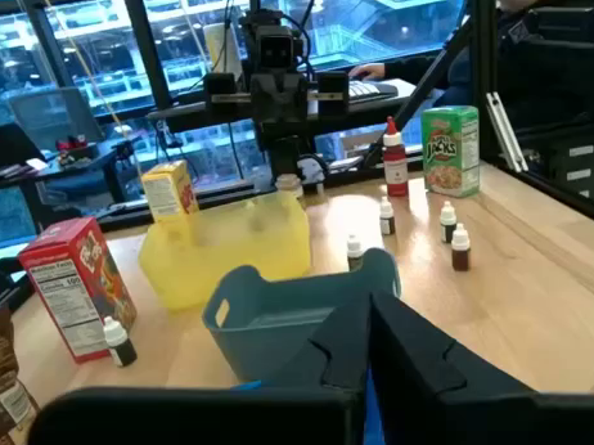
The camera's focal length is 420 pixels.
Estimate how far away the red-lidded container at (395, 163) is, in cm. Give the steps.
Actual span ≈ 11.9 cm
Edge pixels: (393, 118), (396, 195)
Apparent span = √((396 - 393)² + (195 - 118)²) = 77 px
Distance from the camera = focal length · actual span / apparent span = 420 · 11.9 / 77 = 64.9 cm
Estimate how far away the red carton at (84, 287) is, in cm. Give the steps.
Actual span ≈ 7.0 cm
Edge pixels: (47, 306), (117, 271)
Apparent span = √((117 - 47)² + (306 - 271)²) = 78 px
Distance from the camera = focal length · actual span / apparent span = 420 · 7.0 / 78 = 37.7 cm
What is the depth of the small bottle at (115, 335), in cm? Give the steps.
Actual span ≈ 4.9 cm
Edge pixels: (107, 316), (128, 364)
Apparent span = √((128 - 107)² + (364 - 316)²) = 52 px
Distance from the camera = focal length · actual span / apparent span = 420 · 4.9 / 52 = 39.6 cm
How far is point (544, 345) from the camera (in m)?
0.316
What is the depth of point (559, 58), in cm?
80.1
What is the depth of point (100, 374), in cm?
37.6
